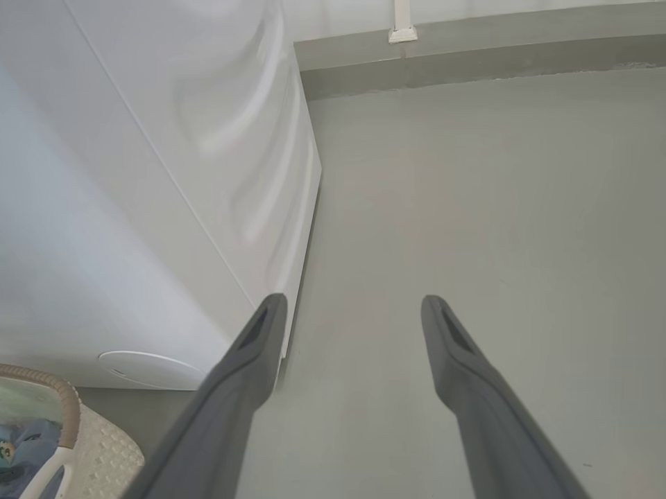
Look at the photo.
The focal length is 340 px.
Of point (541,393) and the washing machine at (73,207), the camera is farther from point (541,393).
